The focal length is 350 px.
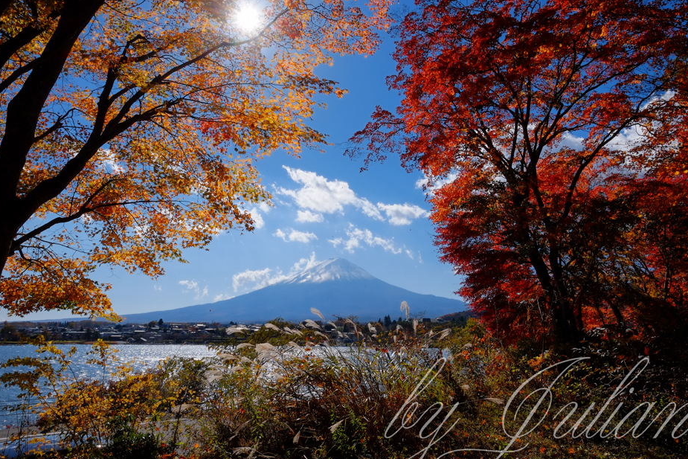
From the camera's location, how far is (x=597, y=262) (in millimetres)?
7633

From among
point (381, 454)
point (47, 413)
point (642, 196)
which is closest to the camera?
point (381, 454)

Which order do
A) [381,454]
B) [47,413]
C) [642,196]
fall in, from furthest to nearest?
1. [642,196]
2. [47,413]
3. [381,454]

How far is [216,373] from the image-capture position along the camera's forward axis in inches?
189

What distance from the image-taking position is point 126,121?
216 inches

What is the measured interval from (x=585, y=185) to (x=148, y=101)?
10.5 m

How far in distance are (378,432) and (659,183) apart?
317 inches

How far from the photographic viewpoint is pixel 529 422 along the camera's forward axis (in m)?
4.74

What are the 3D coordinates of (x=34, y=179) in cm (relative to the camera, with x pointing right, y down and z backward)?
(-602, -97, -674)

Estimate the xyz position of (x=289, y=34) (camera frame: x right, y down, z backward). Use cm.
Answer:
(-104, -371, -669)

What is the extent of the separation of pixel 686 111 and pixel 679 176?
1.42m

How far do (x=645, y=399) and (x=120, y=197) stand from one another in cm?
935

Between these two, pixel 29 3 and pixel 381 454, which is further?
pixel 29 3

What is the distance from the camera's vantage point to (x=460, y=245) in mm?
9159

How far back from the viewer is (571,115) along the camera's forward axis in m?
8.88

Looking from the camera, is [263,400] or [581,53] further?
[581,53]

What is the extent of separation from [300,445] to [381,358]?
4.95ft

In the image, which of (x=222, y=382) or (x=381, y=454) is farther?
(x=222, y=382)

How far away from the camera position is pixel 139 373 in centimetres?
583

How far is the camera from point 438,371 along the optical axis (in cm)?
481

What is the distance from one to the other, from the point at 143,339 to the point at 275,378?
18.0 m

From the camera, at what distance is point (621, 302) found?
21.1 feet

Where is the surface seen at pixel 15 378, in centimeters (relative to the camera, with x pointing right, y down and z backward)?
(-417, 189, -436)
